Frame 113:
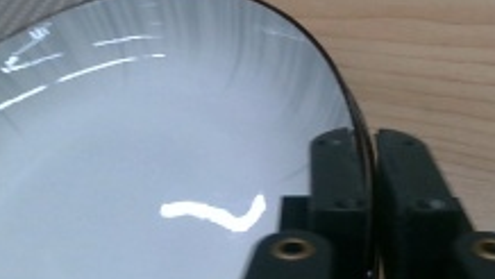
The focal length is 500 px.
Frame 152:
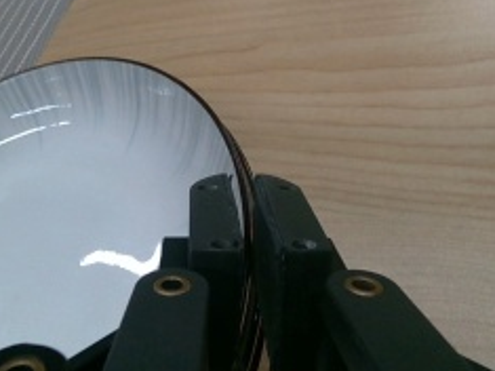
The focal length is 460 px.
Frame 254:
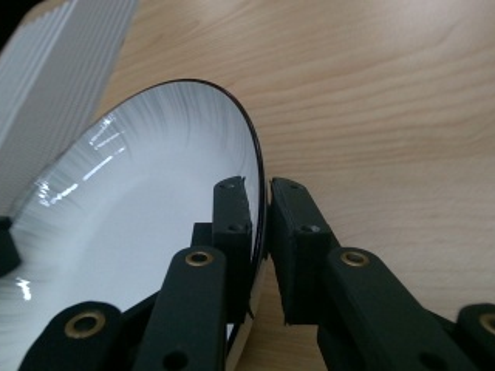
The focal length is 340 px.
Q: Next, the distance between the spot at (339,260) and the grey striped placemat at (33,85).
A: Straight line: 46.4 cm.
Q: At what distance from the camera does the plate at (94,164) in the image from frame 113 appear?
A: I'd say 19.2 cm.
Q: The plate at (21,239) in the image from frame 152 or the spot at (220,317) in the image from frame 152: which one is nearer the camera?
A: the spot at (220,317) in the image from frame 152
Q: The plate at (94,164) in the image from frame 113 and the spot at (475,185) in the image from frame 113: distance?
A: Estimated: 13.5 cm.
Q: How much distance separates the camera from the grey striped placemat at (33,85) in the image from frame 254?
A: 40.6 cm or so.
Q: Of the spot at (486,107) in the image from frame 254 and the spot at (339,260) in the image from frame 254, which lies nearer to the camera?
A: The spot at (339,260) in the image from frame 254, by the look of it.
